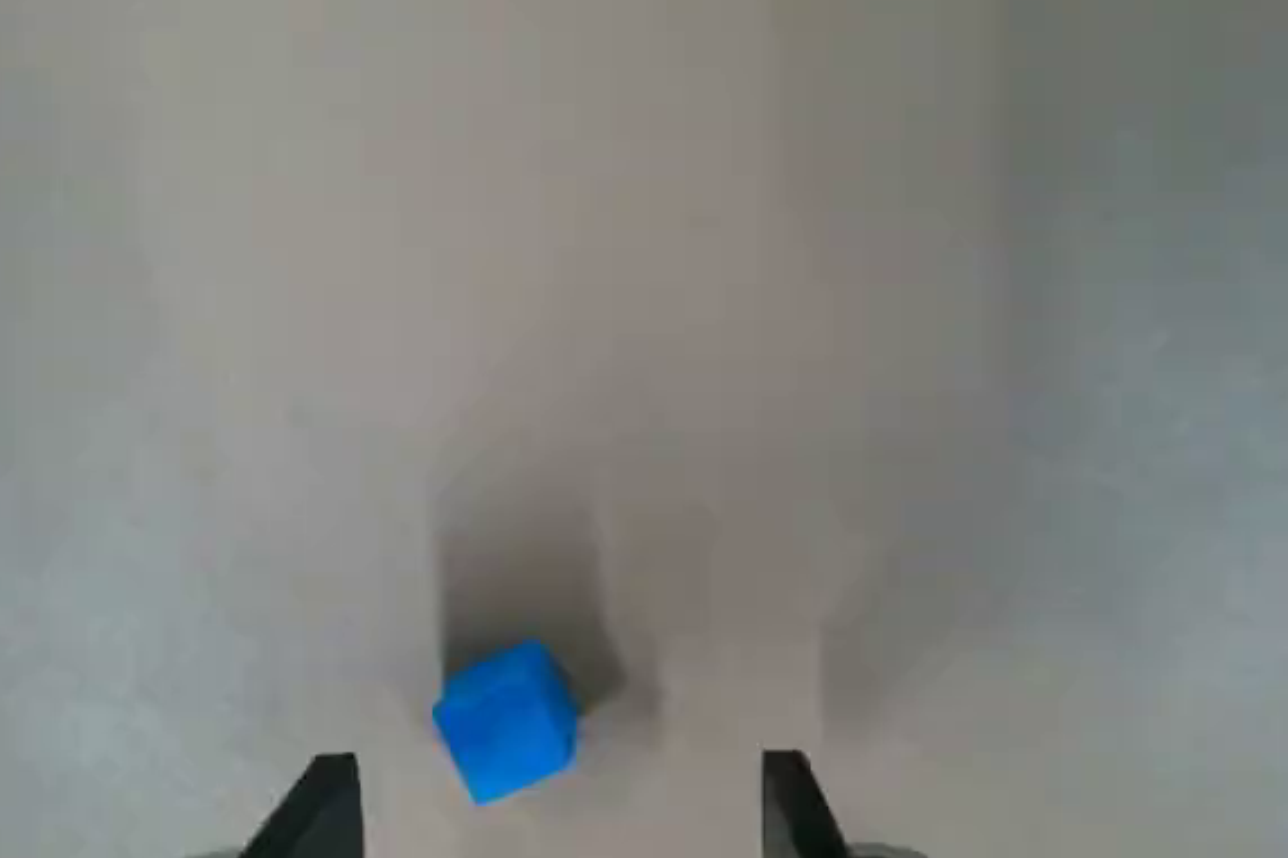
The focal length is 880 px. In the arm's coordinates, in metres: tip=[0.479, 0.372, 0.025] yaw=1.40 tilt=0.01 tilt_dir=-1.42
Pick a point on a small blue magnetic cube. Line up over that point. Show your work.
Small blue magnetic cube: pixel (505, 721)
Where the gripper would land: (568, 767)
Offset right in the image ≈ -0.012 m
Offset up in the image ≈ 0.009 m
Image right, in the arm's axes = (cos(yaw), sin(yaw)) = (cos(1.40), sin(1.40)) = (0.170, 0.985)
Image up, in the arm's axes = (-sin(yaw), cos(yaw)) = (-0.985, 0.170)
Move = offset right × image right + offset up × image up = -0.012 × (0.170, 0.985) + 0.009 × (-0.985, 0.170) = (-0.011, -0.010) m
Target = tip + move = (0.479, 0.372) + (-0.011, -0.010) = (0.468, 0.362) m
Distance to move = √((-0.011)² + (-0.010)²) = 0.015 m
Lined up to begin with (within 0.02 m)? 0.015 < 0.02, so yes
